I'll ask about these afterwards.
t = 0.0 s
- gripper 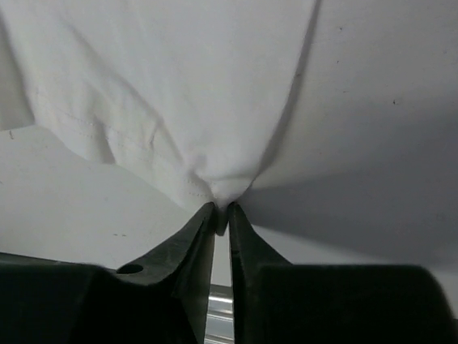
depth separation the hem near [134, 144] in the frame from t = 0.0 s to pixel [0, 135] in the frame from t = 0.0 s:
0.06 meters.
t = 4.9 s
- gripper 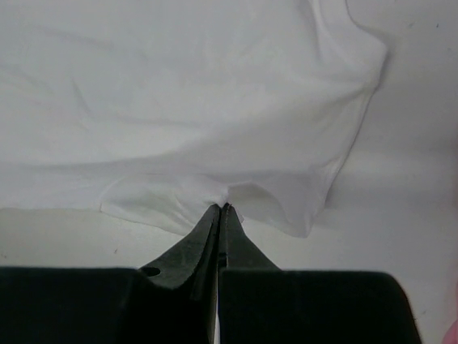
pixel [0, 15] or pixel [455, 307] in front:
Pixel [455, 307].
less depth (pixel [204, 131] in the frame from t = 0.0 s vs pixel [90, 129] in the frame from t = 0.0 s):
Pixel [204, 131] in the frame from t = 0.0 s.
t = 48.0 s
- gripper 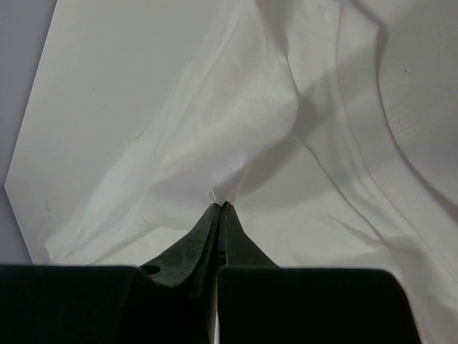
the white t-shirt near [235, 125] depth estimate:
0.26 meters.
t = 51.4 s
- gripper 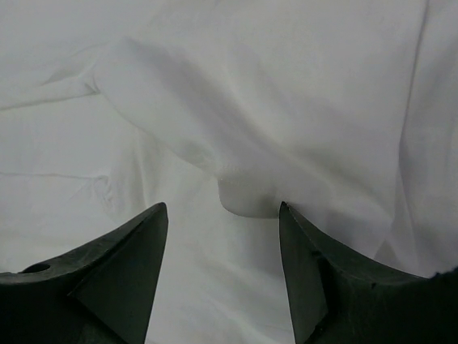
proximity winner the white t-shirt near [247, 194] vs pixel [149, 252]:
Pixel [149, 252].
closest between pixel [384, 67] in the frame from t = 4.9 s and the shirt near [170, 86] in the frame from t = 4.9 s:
Pixel [384, 67] in the frame from t = 4.9 s.
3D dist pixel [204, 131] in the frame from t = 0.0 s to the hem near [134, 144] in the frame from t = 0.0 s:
0.04 meters.
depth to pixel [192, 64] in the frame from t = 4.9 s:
0.31 meters.
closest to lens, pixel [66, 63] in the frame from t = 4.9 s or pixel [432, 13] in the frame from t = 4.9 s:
Pixel [432, 13] in the frame from t = 4.9 s.
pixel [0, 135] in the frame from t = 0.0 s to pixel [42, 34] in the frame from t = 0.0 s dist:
0.10 meters.
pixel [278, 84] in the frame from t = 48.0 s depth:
0.23 meters.
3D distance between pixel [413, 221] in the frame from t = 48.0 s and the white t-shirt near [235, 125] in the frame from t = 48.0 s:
0.14 meters.
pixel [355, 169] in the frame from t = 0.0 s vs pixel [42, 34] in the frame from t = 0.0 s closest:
Pixel [355, 169] in the frame from t = 0.0 s.
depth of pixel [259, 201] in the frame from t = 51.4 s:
0.17 meters.
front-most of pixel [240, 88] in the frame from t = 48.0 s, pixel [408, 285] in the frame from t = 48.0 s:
Pixel [408, 285] in the frame from t = 48.0 s.
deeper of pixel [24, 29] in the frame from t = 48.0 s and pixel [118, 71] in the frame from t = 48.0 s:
Pixel [24, 29] in the frame from t = 48.0 s.
